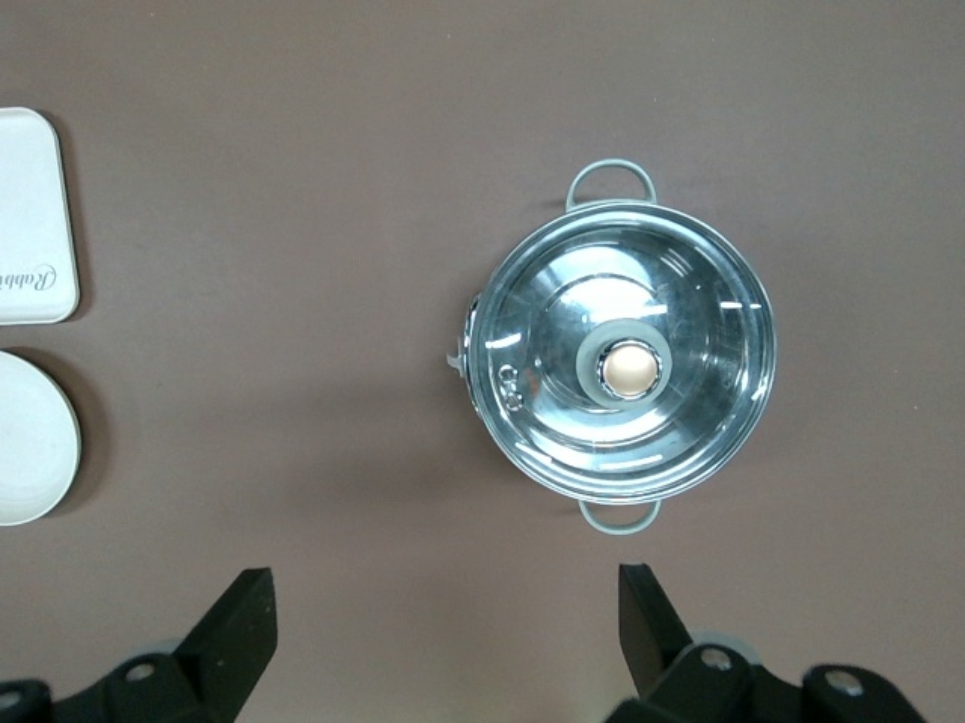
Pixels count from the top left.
Move the end effector until it points at the pot seen at (614, 357) — how far in each direction, sideways and vertical? Round it.
0.10 m right and 0.04 m up to line up with the pot seen at (614, 357).
Distance from the jaw tips to the pot seen at (614, 357) along the approach axis? Round it.
The pot seen at (614, 357): 0.25 m.
